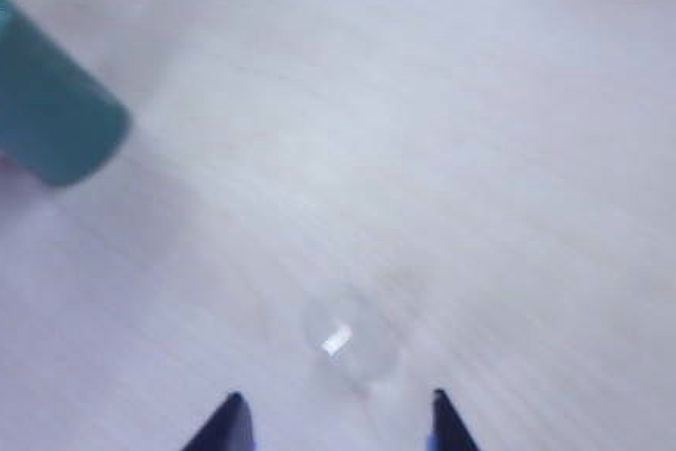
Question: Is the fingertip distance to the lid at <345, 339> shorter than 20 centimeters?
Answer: yes

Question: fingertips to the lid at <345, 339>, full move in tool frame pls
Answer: left by 1.3 centimeters, down by 8.8 centimeters, forward by 8.9 centimeters

